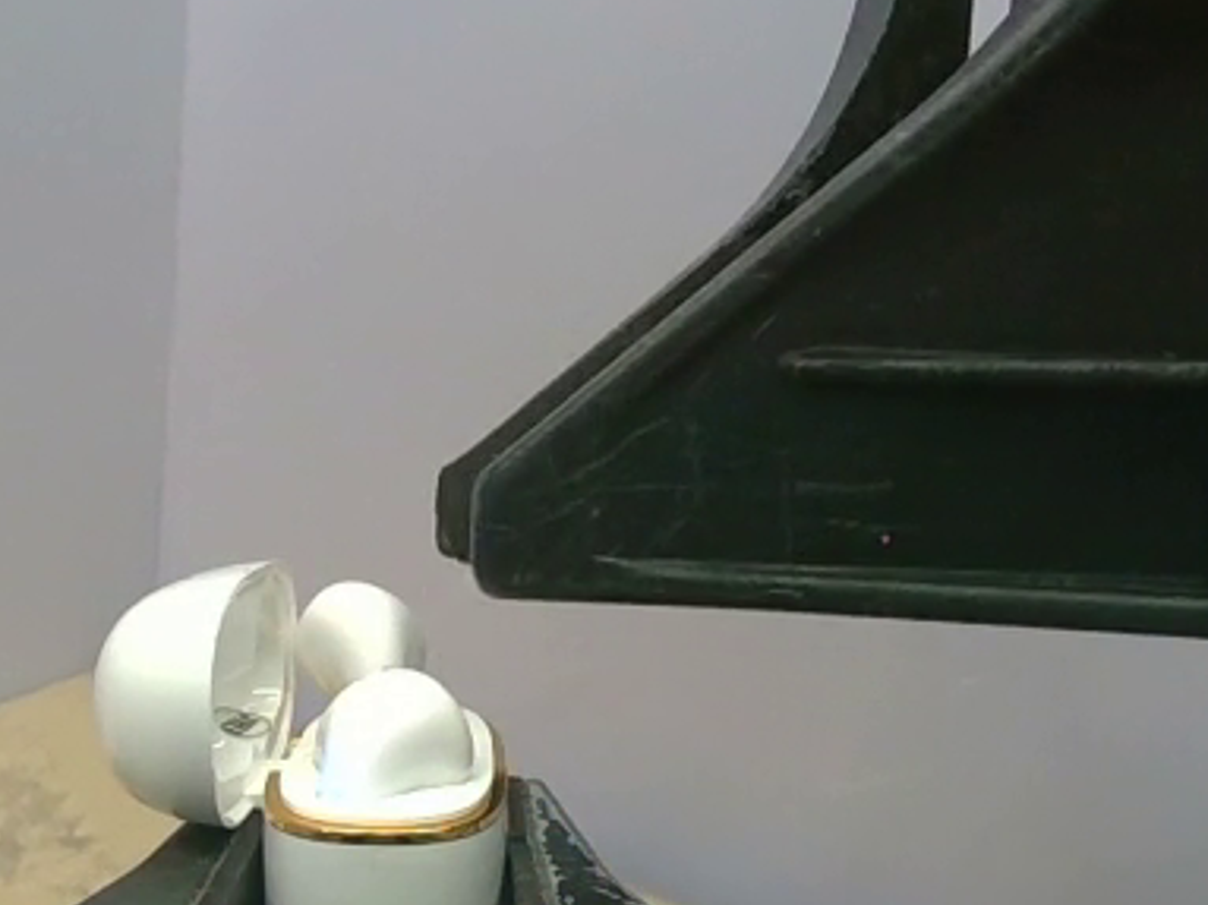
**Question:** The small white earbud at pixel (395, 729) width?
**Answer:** about 14mm

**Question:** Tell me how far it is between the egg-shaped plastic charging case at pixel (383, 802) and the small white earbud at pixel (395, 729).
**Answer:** about 7mm

